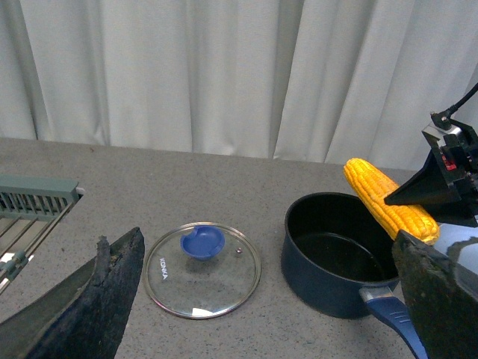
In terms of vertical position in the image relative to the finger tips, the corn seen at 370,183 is further up.
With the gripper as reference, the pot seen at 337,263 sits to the right.
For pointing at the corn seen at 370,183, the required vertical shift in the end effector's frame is down.
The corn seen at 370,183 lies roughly 0.277 meters from the fingertips.
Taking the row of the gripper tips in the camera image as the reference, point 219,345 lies below it.
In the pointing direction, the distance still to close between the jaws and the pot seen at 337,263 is 0.255 meters.
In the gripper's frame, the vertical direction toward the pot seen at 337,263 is down.
